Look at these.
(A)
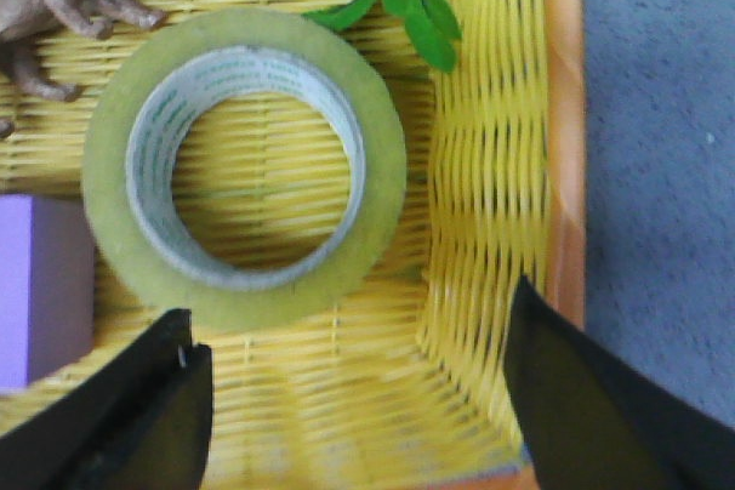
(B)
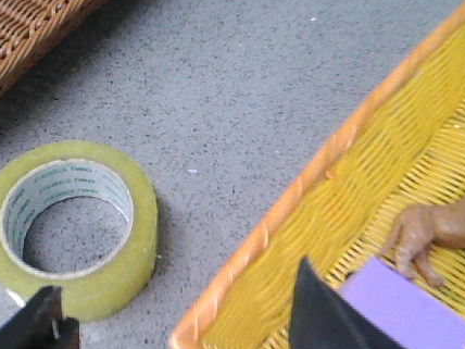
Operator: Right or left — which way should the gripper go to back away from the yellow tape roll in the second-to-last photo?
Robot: right
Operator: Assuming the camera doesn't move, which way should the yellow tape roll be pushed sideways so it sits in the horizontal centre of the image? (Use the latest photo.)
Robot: right
